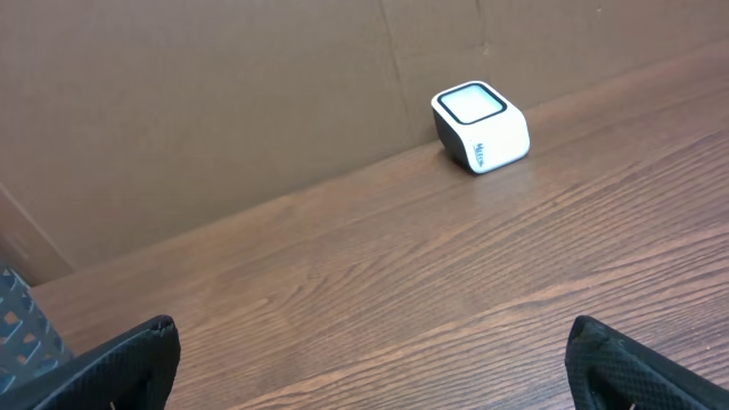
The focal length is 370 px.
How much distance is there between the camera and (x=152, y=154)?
56.7 centimetres

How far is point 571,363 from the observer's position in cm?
8.7

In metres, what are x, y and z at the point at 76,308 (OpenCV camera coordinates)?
(-0.406, 0.143, 0.514)

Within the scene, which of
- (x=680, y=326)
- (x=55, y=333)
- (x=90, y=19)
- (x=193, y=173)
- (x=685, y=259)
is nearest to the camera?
(x=680, y=326)

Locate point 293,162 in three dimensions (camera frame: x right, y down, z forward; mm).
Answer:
(-119, -72, 607)

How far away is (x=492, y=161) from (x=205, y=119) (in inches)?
16.54

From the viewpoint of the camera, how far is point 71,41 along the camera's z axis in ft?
1.596

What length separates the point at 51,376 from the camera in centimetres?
6.5

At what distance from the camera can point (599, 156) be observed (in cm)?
43.8

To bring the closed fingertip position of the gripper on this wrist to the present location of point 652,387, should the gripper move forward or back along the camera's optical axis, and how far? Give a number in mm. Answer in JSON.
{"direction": "back", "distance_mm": 32}

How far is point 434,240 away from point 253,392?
0.737ft

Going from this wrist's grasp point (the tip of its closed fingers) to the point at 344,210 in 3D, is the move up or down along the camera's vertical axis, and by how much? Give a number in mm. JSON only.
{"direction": "up", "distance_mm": 28}

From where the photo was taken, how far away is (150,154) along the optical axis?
56.7 centimetres

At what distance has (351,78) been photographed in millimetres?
564

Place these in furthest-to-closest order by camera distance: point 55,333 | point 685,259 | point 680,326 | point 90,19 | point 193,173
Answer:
point 193,173
point 90,19
point 55,333
point 685,259
point 680,326

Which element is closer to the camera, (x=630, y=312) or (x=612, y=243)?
(x=630, y=312)

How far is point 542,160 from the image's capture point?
472 millimetres

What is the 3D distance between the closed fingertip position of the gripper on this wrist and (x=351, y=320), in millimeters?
253

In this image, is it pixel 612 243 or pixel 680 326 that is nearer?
pixel 680 326

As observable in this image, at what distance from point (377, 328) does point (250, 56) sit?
0.421 meters

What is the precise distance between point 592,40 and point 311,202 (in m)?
0.527

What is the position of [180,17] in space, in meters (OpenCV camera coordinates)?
(-0.250, -0.255, 0.494)

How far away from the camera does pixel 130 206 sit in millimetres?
598

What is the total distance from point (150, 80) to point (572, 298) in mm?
581

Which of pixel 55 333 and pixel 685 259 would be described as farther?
pixel 55 333

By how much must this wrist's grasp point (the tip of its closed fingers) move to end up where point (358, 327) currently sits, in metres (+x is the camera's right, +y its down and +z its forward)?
(-0.006, 0.074, 0.233)
